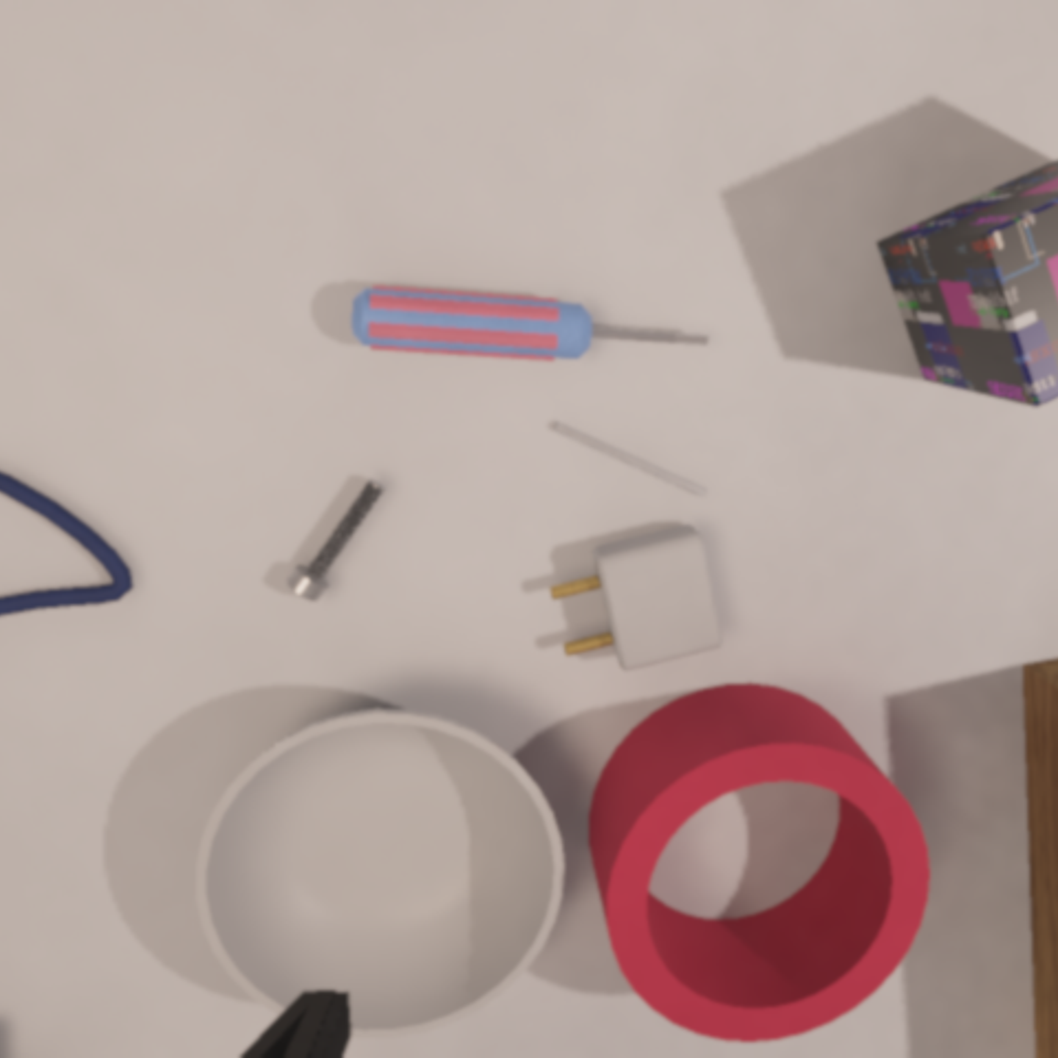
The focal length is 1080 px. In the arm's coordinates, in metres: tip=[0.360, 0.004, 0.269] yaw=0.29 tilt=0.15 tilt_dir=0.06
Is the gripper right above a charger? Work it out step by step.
Charger: pixel (651, 598)
Spot straight below the gripper: (557, 564)
Error right in the image: about 0.027 m
Error up in the image: about -0.007 m
Image right, in the arm's axes = (cos(yaw), sin(yaw)) = (cos(0.29), sin(0.29)) = (0.958, 0.286)
Image up, in the arm's axes = (-sin(yaw), cos(yaw)) = (-0.286, 0.958)
Move = error right * image right + error up * image up = 0.027 * (0.958, 0.286) + (-0.007) * (-0.286, 0.958) = (0.028, 0.001) m
Goal = tip + move = (0.360, 0.004) + (0.028, 0.001) = (0.388, 0.005) m
Length of the move = sqrt(0.028^2 + 0.001^2) = 0.028 m
Lined up (within 0.02 m)? 0.028 >= 0.02, so no
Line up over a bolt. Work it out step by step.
Bolt: pixel (331, 547)
Spot straight below the gripper: (557, 564)
Error right in the image: about -0.068 m
Error up in the image: about 0.011 m
Image right, in the arm's axes = (cos(yaw), sin(yaw)) = (cos(0.29), sin(0.29)) = (0.958, 0.286)
Image up, in the arm's axes = (-sin(yaw), cos(yaw)) = (-0.286, 0.958)
Move = error right * image right + error up * image up = -0.068 * (0.958, 0.286) + 0.011 * (-0.286, 0.958) = (-0.068, -0.009) m
Goal = tip + move = (0.360, 0.004) + (-0.068, -0.009) = (0.292, -0.005) m
Length of the move = sqrt((-0.068)^2 + (-0.009)^2) = 0.069 m
Lined up before moving (within 0.02 m)? 0.069 >= 0.02, so no
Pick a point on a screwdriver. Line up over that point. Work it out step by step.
Screwdriver: pixel (486, 325)
Spot straight below the gripper: (557, 564)
Error right in the image: about -0.019 m
Error up in the image: about 0.076 m
Image right, in the arm's axes = (cos(yaw), sin(yaw)) = (cos(0.29), sin(0.29)) = (0.958, 0.286)
Image up, in the arm's axes = (-sin(yaw), cos(yaw)) = (-0.286, 0.958)
Move = error right * image right + error up * image up = -0.019 * (0.958, 0.286) + 0.076 * (-0.286, 0.958) = (-0.040, 0.067) m
Goal = tip + move = (0.360, 0.004) + (-0.040, 0.067) = (0.320, 0.071) m
Length of the move = sqrt((-0.040)^2 + 0.067^2) = 0.078 m
Lined up before moving (within 0.02 m)? 0.078 >= 0.02, so no
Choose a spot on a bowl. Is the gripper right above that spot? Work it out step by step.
Bowl: pixel (382, 871)
Spot straight below the gripper: (557, 564)
Error right in the image: about -0.060 m
Error up in the image: about -0.099 m
Image right, in the arm's axes = (cos(yaw), sin(yaw)) = (cos(0.29), sin(0.29)) = (0.958, 0.286)
Image up, in the arm's axes = (-sin(yaw), cos(yaw)) = (-0.286, 0.958)
Move = error right * image right + error up * image up = -0.060 * (0.958, 0.286) + (-0.099) * (-0.286, 0.958) = (-0.029, -0.112) m
Goal = tip + move = (0.360, 0.004) + (-0.029, -0.112) = (0.331, -0.108) m
Length of the move = sqrt((-0.029)^2 + (-0.112)^2) = 0.116 m
Lined up (within 0.02 m)? 0.116 >= 0.02, so no
